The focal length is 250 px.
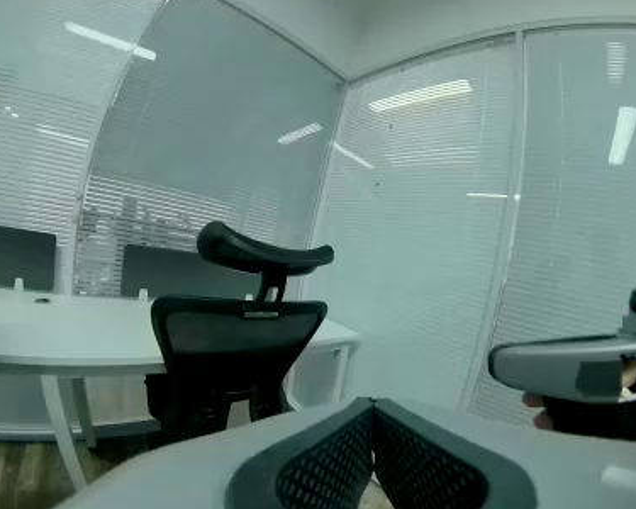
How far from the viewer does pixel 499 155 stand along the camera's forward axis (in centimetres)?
88.4

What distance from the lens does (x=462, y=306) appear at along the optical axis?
0.92 meters

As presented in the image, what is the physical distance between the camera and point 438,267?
1.03 metres

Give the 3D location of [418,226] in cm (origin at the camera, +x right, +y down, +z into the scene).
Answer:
(46.6, -13.9, 114.1)

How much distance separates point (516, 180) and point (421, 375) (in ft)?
3.10

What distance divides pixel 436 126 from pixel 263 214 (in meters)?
1.07

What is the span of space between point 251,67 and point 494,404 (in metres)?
2.08

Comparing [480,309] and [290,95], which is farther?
[290,95]

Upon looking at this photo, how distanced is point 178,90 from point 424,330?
1.67 meters

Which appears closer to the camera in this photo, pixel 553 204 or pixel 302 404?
pixel 553 204

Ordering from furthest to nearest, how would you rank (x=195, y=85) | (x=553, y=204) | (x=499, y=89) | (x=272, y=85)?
(x=272, y=85) → (x=195, y=85) → (x=499, y=89) → (x=553, y=204)

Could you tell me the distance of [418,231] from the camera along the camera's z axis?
3.731ft

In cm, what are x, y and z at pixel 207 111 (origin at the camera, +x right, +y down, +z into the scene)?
(-59.7, -75.0, 126.4)

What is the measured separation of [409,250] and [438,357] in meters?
0.51

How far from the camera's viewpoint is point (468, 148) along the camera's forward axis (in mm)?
996

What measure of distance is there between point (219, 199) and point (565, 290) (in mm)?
1627

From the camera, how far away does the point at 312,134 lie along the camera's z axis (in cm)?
166.6

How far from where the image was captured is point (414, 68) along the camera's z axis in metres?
1.31

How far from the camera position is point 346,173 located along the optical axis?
1576mm

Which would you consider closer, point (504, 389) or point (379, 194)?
point (504, 389)

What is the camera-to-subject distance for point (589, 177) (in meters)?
0.60

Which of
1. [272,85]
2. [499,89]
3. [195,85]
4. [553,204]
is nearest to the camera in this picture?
[553,204]

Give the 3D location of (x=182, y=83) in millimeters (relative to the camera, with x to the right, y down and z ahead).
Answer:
(-713, -859, 1155)
